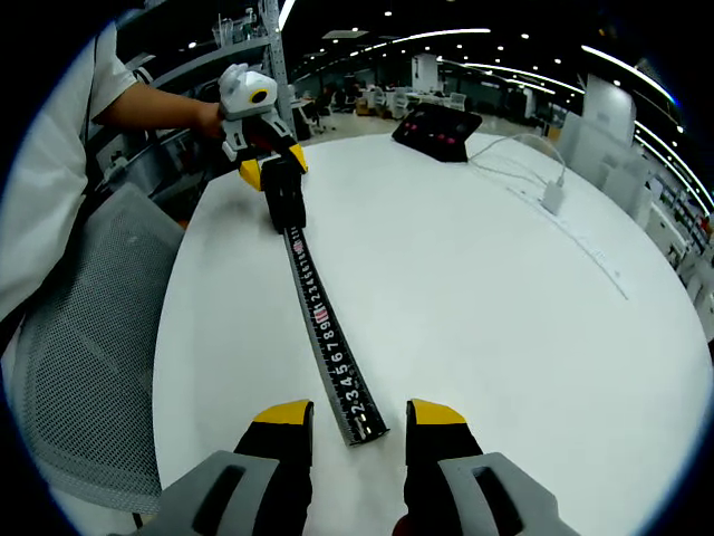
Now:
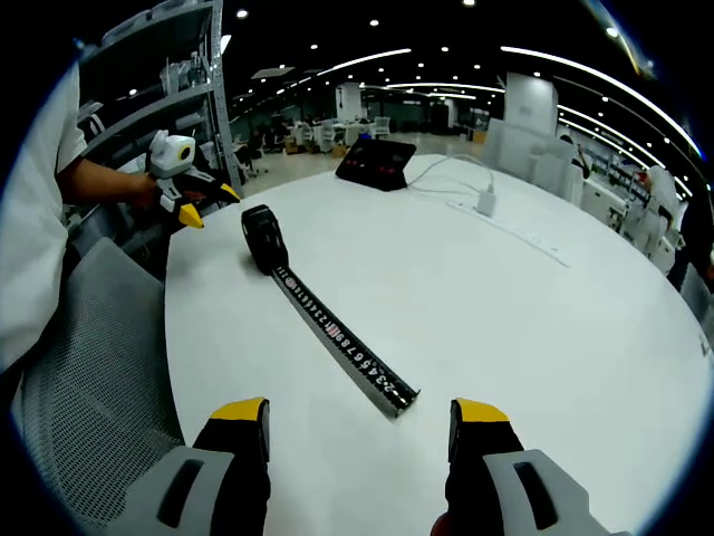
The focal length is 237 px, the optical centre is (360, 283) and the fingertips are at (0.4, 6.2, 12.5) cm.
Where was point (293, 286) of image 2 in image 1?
[300, 251]
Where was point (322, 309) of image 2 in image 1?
[318, 285]
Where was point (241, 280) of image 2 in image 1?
[254, 236]
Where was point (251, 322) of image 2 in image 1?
[245, 285]
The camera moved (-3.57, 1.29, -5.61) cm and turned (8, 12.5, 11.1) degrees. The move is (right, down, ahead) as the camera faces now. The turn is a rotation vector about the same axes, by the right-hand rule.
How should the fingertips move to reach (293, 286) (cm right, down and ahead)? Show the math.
Same point in image 1: (300, 251)
Lens distortion: small
Without the rotation = (300, 251) rotated by (-8, -12.5, -11.1) degrees = (239, 301)
Disparity in x = 239 - 293 = -54 px
Pixels from centre = 239 - 360 = -121 px
Depth = (focal length · move right - pixels from centre · move ahead) / disparity = (237 · (-3.57) - (-121) · (-5.61)) / (-54) = (-846.09 - 678.81) / (-54) = -1524.9 / (-54) = 28.2 cm
Right of the camera ≈ -8.1 cm
Down from the camera ≈ 0.4 cm
From the fingertips = (right, down, depth) - fingertips = (-8.1, 0.4, 28.2) - (0.4, 6.2, 12.5) = (-8.5, -5.8, 15.7) cm
Is that point where the fingertips would close? no
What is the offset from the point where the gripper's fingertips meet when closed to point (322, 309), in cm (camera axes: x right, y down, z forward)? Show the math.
Same point in image 1: (318, 285)
Lens distortion: small
Without the rotation = (318, 285) rotated by (-8, -12.5, -11.1) degrees = (266, 334)
Disparity in x = 266 - 322 = -56 px
Pixels from centre = 266 - 360 = -94 px
Depth = (focal length · move right - pixels from centre · move ahead) / disparity = (237 · (-3.57) - (-94) · (-5.61)) / (-56) = (-846.09 - 527.34) / (-56) = -1373.43 / (-56) = 24.5 cm
Right of the camera = (x - centre x) · depth / focal length = (322 - 360) · 24.5 / 237 = -3.9 cm
Down from the camera = (y - centre y) · depth / focal length = (309 - 283) · 24.5 / 237 = 2.7 cm
From the fingertips = (right, down, depth) - fingertips = (-3.9, 2.7, 24.5) - (0.4, 6.2, 12.5) = (-4.3, -3.5, 12.0) cm
Is that point where the fingertips would close? no
